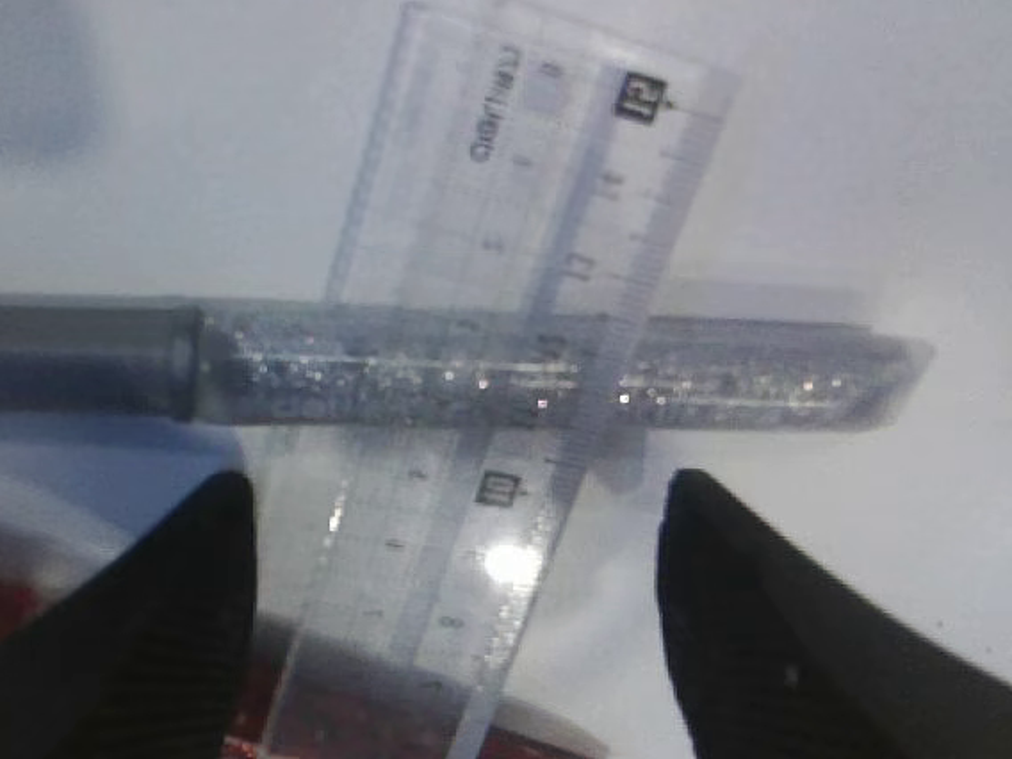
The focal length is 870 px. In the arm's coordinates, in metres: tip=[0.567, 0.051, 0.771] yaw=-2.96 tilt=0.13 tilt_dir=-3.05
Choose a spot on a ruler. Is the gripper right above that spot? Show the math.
Ruler: pixel (522, 351)
Spot straight below the gripper: (459, 533)
Error right in the picture ≈ 0.008 m
Error up in the picture ≈ 0.027 m
Picture right, in the arm's axes = (cos(yaw), sin(yaw)) = (cos(-2.96), sin(-2.96)) = (-0.984, -0.181)
Picture up, in the arm's axes = (-sin(yaw), cos(yaw)) = (0.181, -0.984)
Move = error right × picture right + error up × picture up = 0.008 × (-0.984, -0.181) + 0.027 × (0.181, -0.984) = (-0.003, -0.028) m
Target = tip + move = (0.567, 0.051) + (-0.003, -0.028) = (0.564, 0.023) m
Length of the move = √((-0.003)² + (-0.028)²) = 0.028 m
Lined up (within 0.02 m)? 0.028 ≥ 0.02, so no
